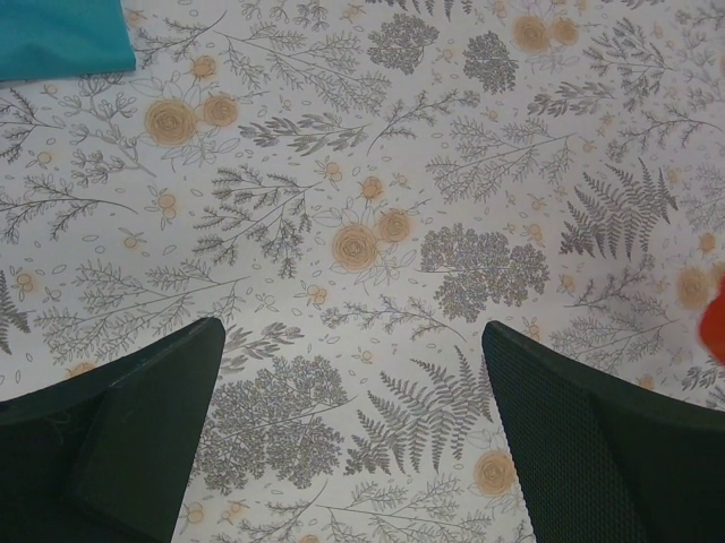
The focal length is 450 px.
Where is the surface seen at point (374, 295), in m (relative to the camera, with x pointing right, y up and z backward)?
(0.018, -0.017, -0.384)

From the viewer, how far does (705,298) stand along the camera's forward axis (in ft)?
1.525

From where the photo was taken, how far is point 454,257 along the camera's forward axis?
1.325 feet

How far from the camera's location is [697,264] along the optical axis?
0.466 metres

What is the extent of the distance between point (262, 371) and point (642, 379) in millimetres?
373

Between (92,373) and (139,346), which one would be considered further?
(139,346)

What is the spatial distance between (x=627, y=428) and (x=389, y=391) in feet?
1.046

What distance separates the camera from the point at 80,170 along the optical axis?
340 mm

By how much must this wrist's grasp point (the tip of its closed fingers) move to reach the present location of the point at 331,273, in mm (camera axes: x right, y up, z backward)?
(-17, 20, -228)

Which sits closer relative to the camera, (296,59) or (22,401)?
(22,401)

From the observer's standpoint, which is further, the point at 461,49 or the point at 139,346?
the point at 461,49

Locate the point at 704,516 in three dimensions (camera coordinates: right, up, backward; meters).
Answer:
(0.047, -0.032, -0.059)

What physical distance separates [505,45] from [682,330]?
343mm

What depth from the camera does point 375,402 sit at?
1.236 ft

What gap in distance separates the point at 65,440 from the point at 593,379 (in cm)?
9.9

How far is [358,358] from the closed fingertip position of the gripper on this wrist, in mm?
233

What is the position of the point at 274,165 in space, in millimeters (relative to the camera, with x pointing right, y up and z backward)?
(-67, 93, -375)

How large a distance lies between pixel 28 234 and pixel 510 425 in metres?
0.361

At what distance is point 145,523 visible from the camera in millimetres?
98

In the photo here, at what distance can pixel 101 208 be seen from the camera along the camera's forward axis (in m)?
0.342

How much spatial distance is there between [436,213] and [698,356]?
32.1 cm

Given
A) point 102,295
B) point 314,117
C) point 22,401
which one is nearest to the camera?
point 22,401

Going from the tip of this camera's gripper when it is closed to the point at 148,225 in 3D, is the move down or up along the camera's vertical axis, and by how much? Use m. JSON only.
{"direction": "up", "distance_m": 0.057}

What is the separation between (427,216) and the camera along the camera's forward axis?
1.317 feet

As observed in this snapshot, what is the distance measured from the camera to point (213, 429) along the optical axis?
1.137 ft

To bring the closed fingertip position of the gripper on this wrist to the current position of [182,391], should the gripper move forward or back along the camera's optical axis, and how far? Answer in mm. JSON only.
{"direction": "back", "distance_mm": 31}

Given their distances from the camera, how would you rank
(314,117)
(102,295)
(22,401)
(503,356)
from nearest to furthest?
(22,401)
(503,356)
(102,295)
(314,117)
